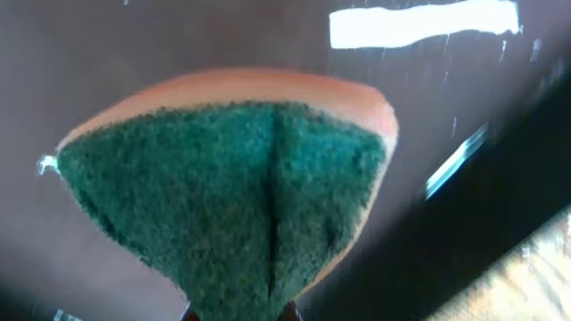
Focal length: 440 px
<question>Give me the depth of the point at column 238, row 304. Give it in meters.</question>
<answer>0.07 meters</answer>
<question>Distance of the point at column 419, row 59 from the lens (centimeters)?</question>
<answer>14 centimeters</answer>
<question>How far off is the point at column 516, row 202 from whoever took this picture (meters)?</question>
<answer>0.13 meters</answer>
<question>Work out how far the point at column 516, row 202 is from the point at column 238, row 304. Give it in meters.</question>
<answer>0.09 meters</answer>
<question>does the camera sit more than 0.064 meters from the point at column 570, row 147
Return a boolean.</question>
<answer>true</answer>
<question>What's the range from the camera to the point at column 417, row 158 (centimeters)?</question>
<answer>15 centimeters</answer>
